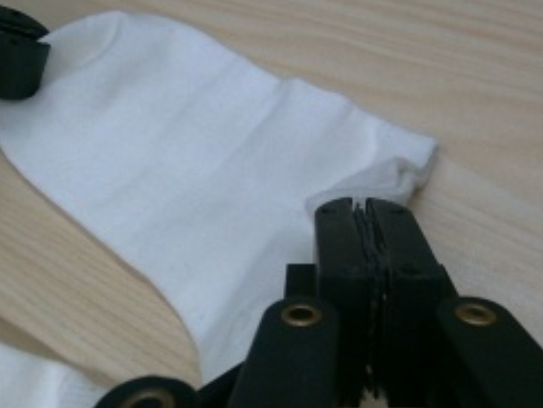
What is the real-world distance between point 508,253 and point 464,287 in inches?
0.63

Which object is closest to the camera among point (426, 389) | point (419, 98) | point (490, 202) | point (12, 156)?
point (426, 389)

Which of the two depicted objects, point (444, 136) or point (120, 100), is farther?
point (120, 100)

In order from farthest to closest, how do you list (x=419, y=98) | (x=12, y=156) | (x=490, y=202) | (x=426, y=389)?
(x=12, y=156), (x=419, y=98), (x=490, y=202), (x=426, y=389)

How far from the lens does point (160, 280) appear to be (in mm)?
142

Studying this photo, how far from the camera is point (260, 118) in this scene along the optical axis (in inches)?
6.39

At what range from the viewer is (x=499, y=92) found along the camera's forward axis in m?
0.15

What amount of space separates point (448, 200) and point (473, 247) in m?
0.02

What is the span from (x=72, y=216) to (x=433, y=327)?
12.7cm

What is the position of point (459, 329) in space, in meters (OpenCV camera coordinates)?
(0.026, 0.017, 0.064)

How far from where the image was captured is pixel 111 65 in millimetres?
184

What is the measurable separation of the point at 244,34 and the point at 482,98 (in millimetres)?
93

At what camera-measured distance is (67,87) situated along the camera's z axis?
0.605ft

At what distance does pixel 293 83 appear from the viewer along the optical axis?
16.8cm

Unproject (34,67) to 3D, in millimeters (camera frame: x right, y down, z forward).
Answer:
(-84, -49, 180)

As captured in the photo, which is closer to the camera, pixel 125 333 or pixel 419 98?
pixel 125 333

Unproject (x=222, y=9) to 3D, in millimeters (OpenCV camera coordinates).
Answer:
(-19, -79, 199)

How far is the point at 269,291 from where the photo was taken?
4.39 inches

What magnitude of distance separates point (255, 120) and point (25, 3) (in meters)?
0.14

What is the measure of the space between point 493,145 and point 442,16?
0.198ft

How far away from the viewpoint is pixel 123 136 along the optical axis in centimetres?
17.3

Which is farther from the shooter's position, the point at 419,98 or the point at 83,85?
the point at 83,85

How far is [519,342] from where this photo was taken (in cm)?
6.0
